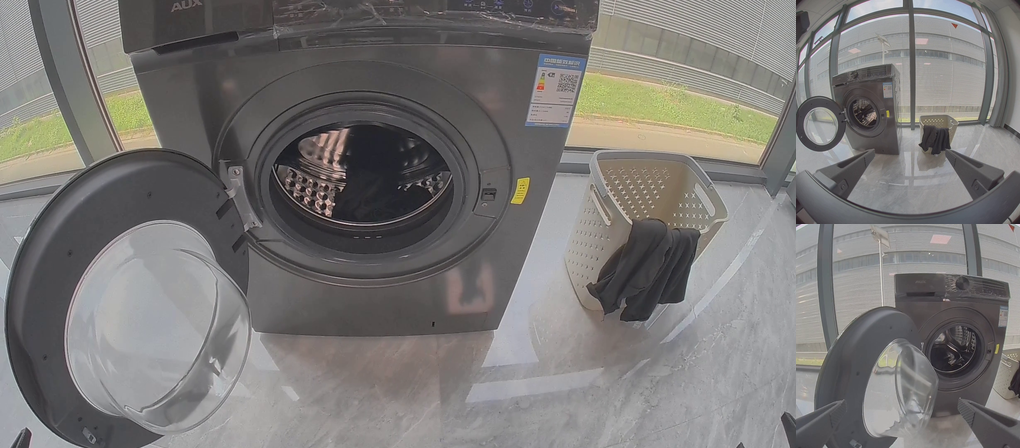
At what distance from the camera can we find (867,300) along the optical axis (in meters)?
1.109

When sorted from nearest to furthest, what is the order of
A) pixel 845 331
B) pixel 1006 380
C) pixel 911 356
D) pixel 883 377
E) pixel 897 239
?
pixel 845 331
pixel 883 377
pixel 911 356
pixel 1006 380
pixel 897 239

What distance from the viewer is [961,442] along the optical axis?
0.473 m

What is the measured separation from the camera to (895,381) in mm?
257

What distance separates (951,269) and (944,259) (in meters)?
0.123

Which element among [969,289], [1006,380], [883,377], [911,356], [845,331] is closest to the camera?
[845,331]

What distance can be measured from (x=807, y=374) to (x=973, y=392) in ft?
5.728

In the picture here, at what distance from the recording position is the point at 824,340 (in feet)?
3.776

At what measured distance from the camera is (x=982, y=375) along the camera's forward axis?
59.5 cm

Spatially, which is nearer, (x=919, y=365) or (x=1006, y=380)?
(x=919, y=365)

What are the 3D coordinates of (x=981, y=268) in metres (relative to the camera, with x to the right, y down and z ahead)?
(0.701, -0.643, 0.931)

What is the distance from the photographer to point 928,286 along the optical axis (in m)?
0.470

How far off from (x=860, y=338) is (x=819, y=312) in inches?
49.42

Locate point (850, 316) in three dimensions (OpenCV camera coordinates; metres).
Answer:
(-0.592, -0.206, 1.142)

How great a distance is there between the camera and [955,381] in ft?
1.969

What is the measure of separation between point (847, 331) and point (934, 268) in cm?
113.6

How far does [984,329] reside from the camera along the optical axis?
53.8 cm

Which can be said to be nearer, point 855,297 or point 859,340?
point 859,340

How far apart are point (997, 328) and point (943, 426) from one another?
64.6cm

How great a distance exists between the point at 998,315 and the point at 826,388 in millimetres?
713

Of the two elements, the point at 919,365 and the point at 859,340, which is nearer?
the point at 859,340

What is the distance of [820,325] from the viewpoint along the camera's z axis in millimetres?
1097

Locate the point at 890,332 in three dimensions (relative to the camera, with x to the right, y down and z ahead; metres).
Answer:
(-0.040, -0.007, 0.271)
